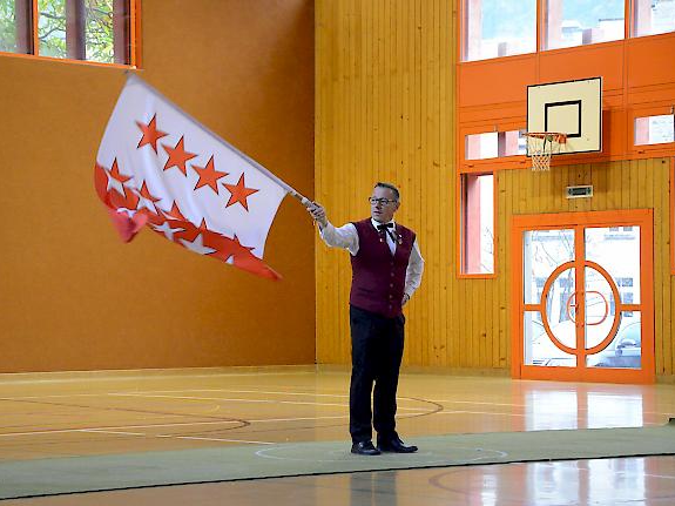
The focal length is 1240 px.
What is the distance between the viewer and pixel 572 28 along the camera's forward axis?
1936 cm

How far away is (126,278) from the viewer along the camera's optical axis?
2017 centimetres

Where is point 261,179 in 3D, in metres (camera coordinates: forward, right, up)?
(8.71, -0.54, 0.52)

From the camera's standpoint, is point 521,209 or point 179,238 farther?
point 521,209

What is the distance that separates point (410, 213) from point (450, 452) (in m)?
12.7

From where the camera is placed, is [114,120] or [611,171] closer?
[114,120]

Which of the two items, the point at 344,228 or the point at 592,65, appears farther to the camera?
the point at 592,65

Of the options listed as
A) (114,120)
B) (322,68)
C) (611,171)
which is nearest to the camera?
(114,120)

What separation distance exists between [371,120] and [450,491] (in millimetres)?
15536

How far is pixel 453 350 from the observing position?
20.5m

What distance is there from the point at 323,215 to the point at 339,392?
8.63 metres

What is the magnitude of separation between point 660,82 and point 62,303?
9749 mm

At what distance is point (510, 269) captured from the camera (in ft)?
65.6

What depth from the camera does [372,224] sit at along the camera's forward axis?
8.82m

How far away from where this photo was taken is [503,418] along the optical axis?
12.1m

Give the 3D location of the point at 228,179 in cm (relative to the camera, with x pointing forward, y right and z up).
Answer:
(862, -76, 52)

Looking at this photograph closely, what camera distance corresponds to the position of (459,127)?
20561mm

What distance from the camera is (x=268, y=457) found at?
27.5ft

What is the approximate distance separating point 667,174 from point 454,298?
13.7 ft

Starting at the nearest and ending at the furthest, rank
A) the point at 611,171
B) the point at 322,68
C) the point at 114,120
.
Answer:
the point at 114,120, the point at 611,171, the point at 322,68

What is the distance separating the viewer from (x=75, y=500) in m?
6.28

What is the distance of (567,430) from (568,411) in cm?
262

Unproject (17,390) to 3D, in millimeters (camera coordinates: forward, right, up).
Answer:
(17143, -4453, -1909)
